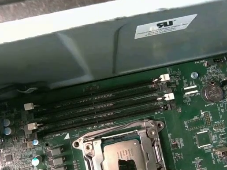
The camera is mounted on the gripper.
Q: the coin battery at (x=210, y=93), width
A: 2.3 centimetres
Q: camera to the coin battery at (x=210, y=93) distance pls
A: 19.3 centimetres
